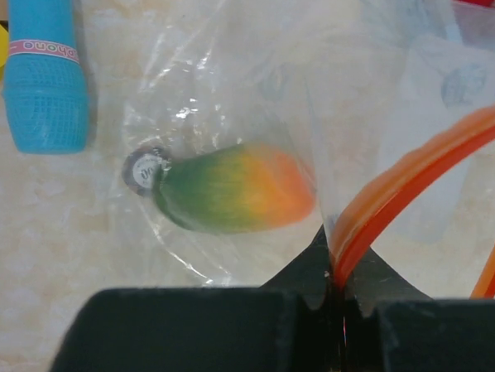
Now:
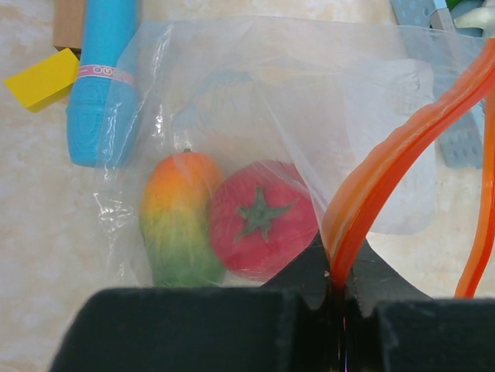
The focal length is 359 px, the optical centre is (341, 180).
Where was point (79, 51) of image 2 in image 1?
[6, 24]
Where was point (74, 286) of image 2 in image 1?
[49, 277]
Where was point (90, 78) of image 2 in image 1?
[22, 55]
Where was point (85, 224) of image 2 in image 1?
[51, 214]
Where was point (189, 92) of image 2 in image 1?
[143, 62]
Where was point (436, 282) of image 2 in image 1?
[430, 246]
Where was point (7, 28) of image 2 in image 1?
out of view
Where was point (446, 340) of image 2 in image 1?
on the gripper
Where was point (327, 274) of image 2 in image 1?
on the gripper
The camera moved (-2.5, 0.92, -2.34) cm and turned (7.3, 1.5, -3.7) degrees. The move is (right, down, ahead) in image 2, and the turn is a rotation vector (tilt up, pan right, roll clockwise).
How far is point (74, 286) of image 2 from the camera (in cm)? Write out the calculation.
Same point in image 1: (49, 277)
Lens distortion: small
Without the rotation = (49, 277) rotated by (-7.3, -1.5, 3.7) degrees = (13, 310)
Disparity in x = 13 − 74 = -61 px
Pixels from centre = 13 − 341 = -328 px
Depth = (focal length × move right − pixels from centre × move ahead) ÷ disparity = (359 × (-2.5) − (-328) × (-2.34)) ÷ (-61) = (-897.5 − 767.52) ÷ (-61) = -1665.02 ÷ (-61) = 27.3 cm
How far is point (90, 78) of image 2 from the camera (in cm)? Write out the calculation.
Same point in image 1: (22, 55)
Lens distortion: small
Without the rotation = (22, 55) rotated by (-7.3, -1.5, 3.7) degrees = (25, 82)
Disparity in x = 25 − 90 = -65 px
Pixels from centre = 25 − 341 = -316 px
Depth = (focal length × move right − pixels from centre × move ahead) ÷ disparity = (359 × (-2.5) − (-316) × (-2.34)) ÷ (-65) = (-897.5 − 739.44) ÷ (-65) = -1636.94 ÷ (-65) = 25.2 cm
